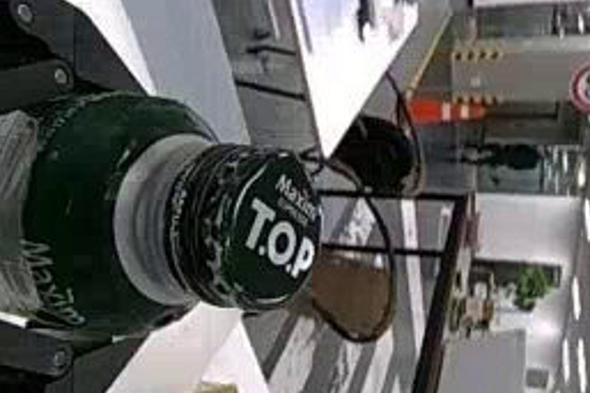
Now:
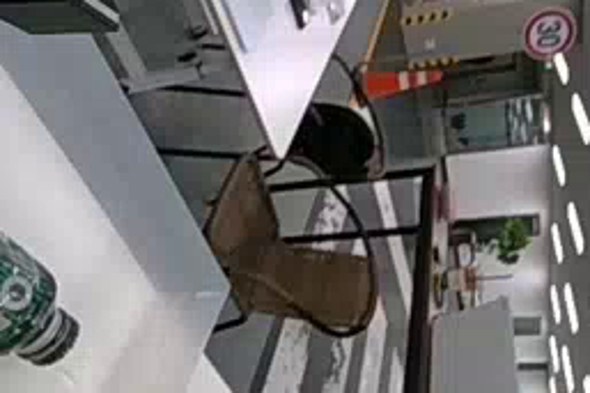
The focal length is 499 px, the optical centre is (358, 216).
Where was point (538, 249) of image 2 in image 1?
[556, 301]
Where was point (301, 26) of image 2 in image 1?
[363, 38]
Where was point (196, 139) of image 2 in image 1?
hidden
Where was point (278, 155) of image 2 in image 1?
[325, 155]
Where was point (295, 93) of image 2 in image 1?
[349, 96]
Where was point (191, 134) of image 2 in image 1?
hidden
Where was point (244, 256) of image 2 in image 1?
hidden
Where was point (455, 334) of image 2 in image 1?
[465, 361]
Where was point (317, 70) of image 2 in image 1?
[371, 82]
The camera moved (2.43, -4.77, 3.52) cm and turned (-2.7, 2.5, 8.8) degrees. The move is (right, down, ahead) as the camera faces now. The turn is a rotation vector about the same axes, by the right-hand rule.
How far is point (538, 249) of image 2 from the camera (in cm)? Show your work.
Same point in image 1: (556, 301)
Lens distortion: small
Without the rotation = (556, 301) rotated by (2.7, -2.5, -8.8) degrees = (539, 247)
Disparity in y = 247 - 249 = -2 px, too small to triangulate
Estimated depth: about 936.8 cm
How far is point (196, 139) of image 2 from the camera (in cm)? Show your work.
Same point in image 1: hidden, so can't triangulate
Estimated depth: about 206.5 cm
